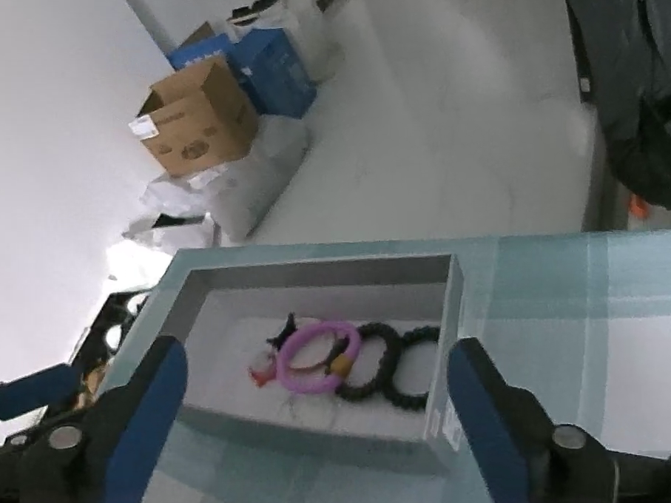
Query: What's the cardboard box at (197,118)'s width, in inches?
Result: Probably around 11.7 in.
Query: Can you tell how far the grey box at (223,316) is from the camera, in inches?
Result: Close to 12.7 in.
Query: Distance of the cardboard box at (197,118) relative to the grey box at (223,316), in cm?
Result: About 84.8 cm, straight-line.
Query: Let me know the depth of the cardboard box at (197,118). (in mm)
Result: Roughly 1072 mm from the viewpoint.
